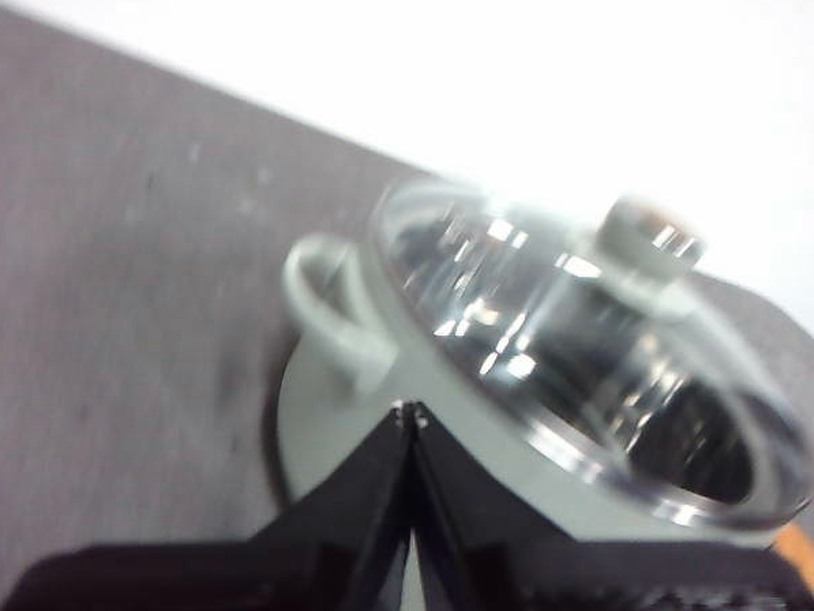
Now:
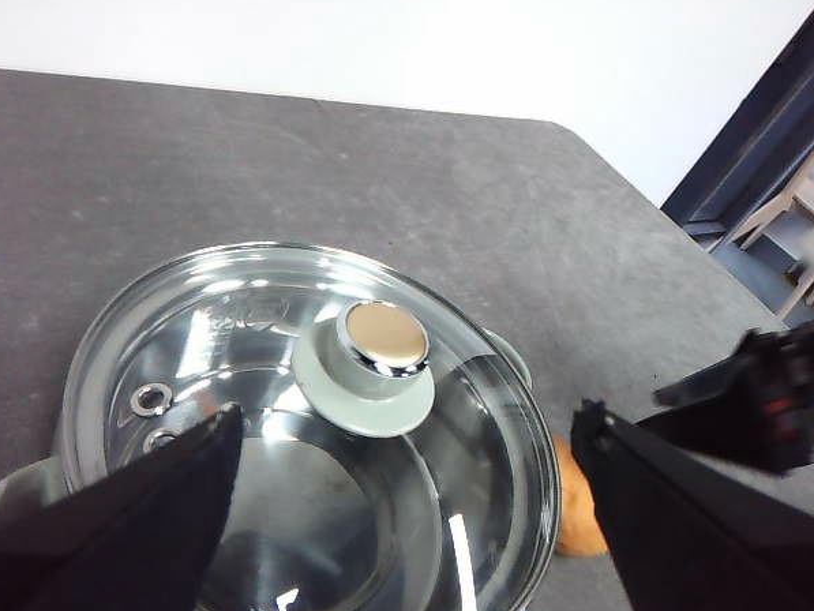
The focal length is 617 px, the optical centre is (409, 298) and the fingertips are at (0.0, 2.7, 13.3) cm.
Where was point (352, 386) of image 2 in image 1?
[628, 258]
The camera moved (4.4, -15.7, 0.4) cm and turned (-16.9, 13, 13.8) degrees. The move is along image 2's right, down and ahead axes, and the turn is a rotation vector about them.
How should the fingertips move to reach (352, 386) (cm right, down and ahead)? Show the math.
Match in image 1: (628, 258)
Lens distortion: small
Without the rotation = (628, 258) rotated by (16.9, -13, -13.8) degrees = (452, 37)
Parallax in y = 37 - 386 = -349 px
Pixels from centre = 37 - 298 = -261 px
Depth = (focal length × move down - pixels from centre × move ahead) / parallax = (617 × (-15.7) - (-261) × 0.4) / (-349) = (-9686.9 - (-104.4)) / (-349) = -9582.5 / (-349) = 27.5 cm
Right of the camera = (x - centre x) × depth / focal length = (352 - 409) × 27.5 / 617 = -2.5 cm
Down from the camera = (y - centre y) × depth / focal length = (386 - 298) × 27.5 / 617 = 3.9 cm
From the fingertips = (right, down, depth) - fingertips = (-2.5, 3.9, 27.5) - (0.0, 2.7, 13.3) = (-2.5, 1.2, 14.2) cm
Between the fingers? no
